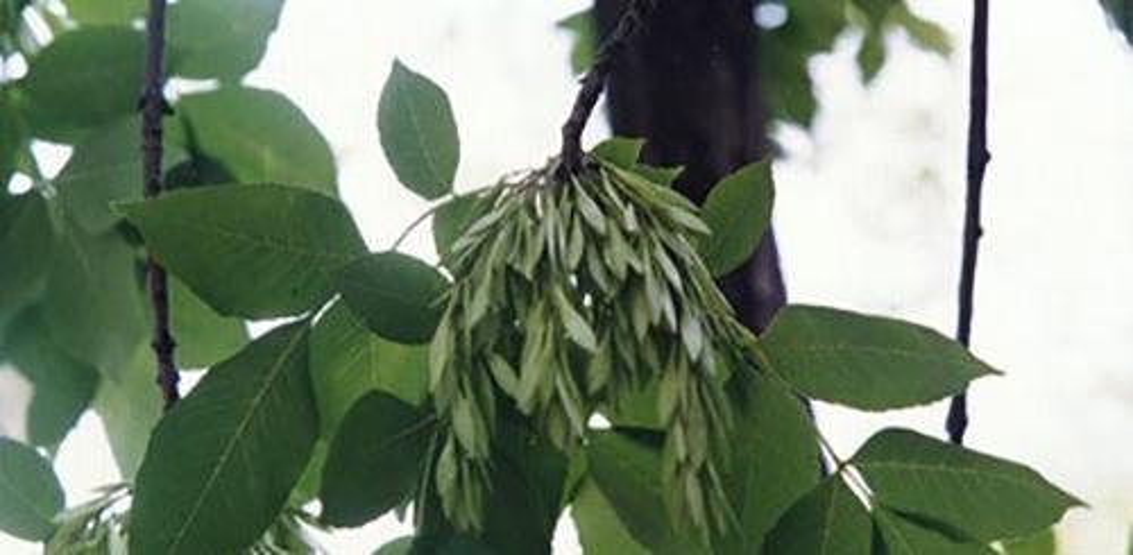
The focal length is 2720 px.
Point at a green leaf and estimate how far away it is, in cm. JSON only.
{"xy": [250, 245], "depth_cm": 109.6}
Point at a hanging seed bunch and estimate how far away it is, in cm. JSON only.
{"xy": [585, 329], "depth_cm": 98.3}
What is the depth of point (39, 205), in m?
1.419
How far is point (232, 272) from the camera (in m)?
1.100
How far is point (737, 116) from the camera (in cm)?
144.9
